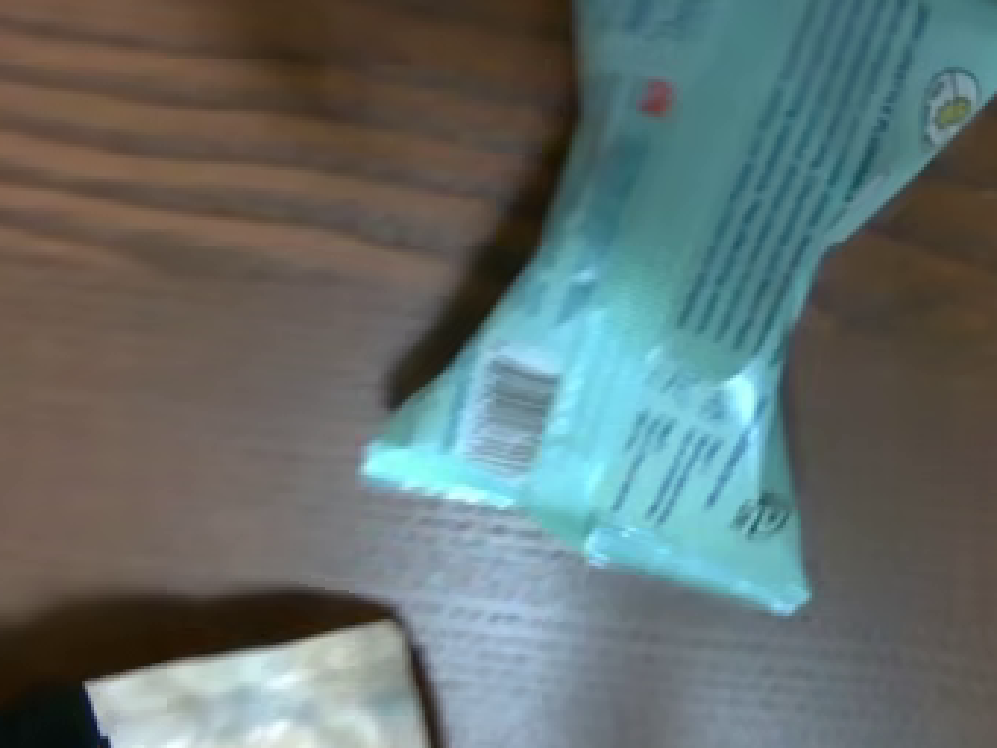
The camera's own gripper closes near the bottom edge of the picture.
Measured left/right from the fingertips, the teal packet sits 0.041 m to the right.
The remaining forward travel before the fingers are even with the teal packet is 0.085 m.
The tool-frame vertical offset from the gripper line to the teal packet comes out to 0.062 m up.
